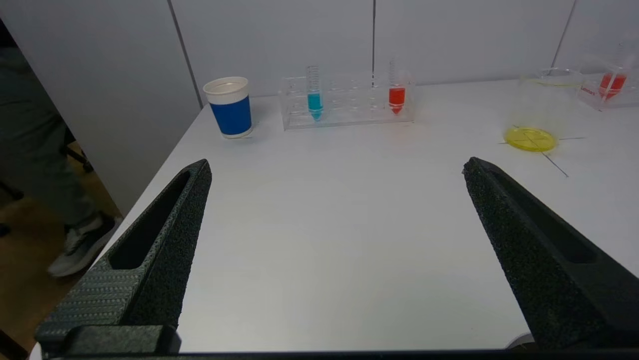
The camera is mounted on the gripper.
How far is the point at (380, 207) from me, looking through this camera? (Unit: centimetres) 41.3 cm
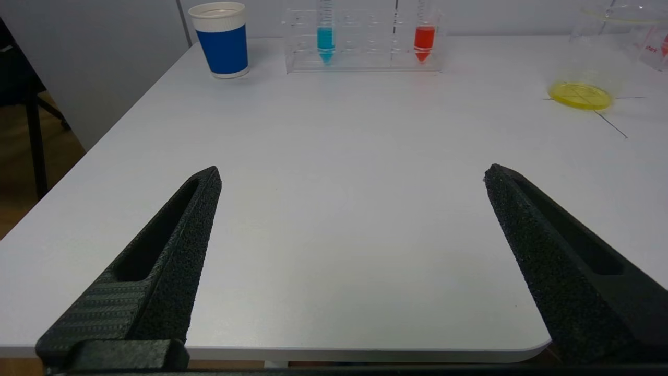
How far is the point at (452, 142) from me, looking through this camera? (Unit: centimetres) 37.2 cm
